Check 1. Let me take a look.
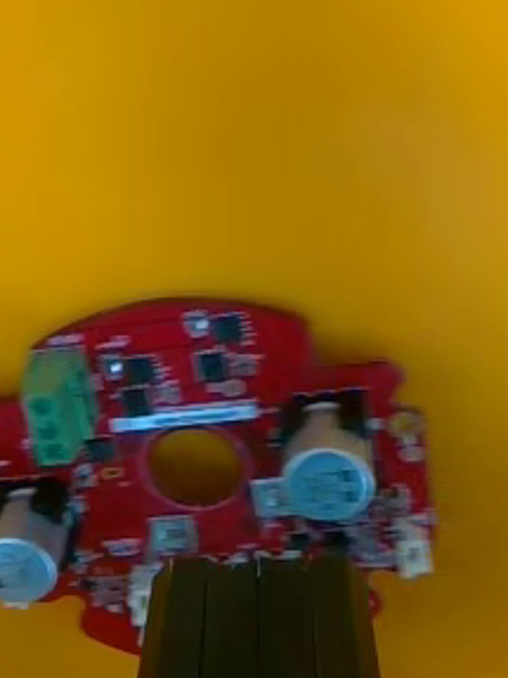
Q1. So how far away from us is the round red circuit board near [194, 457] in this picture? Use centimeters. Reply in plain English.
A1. Measured from the camera, the round red circuit board near [194, 457] is 19.4 cm away.

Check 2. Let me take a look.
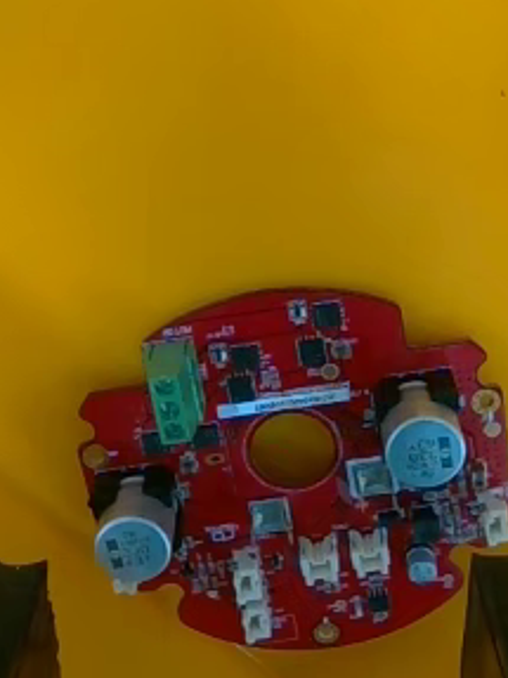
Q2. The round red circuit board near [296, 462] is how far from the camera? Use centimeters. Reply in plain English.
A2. The distance from the camera to the round red circuit board near [296, 462] is 21.1 cm.

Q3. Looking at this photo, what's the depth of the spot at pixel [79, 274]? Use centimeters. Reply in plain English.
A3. Measured from the camera, the spot at pixel [79, 274] is 18.8 cm away.

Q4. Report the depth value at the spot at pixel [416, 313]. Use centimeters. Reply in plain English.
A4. The camera sees the spot at pixel [416, 313] at a depth of 19.4 cm.

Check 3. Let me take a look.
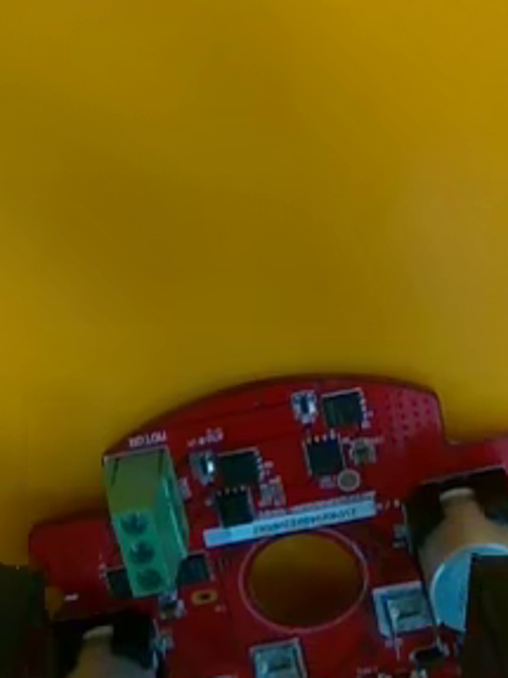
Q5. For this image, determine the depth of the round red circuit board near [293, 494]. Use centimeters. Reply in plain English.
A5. The distance from the camera to the round red circuit board near [293, 494] is 15.7 cm.

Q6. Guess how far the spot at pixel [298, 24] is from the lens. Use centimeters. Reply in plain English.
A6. From the lens, the spot at pixel [298, 24] is about 11.5 cm away.

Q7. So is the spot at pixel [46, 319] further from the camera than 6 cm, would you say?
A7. yes

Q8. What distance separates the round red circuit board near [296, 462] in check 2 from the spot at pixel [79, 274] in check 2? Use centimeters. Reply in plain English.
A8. The direct distance between the round red circuit board near [296, 462] in check 2 and the spot at pixel [79, 274] in check 2 works out to 6.3 cm.

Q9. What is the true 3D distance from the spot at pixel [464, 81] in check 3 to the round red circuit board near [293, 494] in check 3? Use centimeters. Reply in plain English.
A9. The straight-line distance between the spot at pixel [464, 81] in check 3 and the round red circuit board near [293, 494] in check 3 is 7.2 cm.

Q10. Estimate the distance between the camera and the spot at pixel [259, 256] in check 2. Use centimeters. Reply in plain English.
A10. In camera coordinates, the spot at pixel [259, 256] in check 2 has a depth of 18.6 cm.

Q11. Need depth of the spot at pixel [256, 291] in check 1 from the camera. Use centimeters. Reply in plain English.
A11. The camera sees the spot at pixel [256, 291] in check 1 at a depth of 17.2 cm.

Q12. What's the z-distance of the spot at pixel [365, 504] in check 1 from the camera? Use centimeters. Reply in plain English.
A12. The camera is separated from the spot at pixel [365, 504] in check 1 by 17.5 cm.

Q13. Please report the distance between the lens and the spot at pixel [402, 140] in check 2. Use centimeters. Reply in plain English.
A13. Relative to the camera, the spot at pixel [402, 140] in check 2 sits at a depth of 17.0 cm.

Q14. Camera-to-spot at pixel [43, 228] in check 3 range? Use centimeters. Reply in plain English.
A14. The estimated depth of the spot at pixel [43, 228] in check 3 from the camera is 13.0 cm.

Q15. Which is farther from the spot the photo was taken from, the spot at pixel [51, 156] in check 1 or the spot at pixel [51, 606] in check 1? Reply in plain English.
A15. Between the spot at pixel [51, 156] in check 1 and the spot at pixel [51, 606] in check 1, the greater distance from the camera belongs to the spot at pixel [51, 606] in check 1.

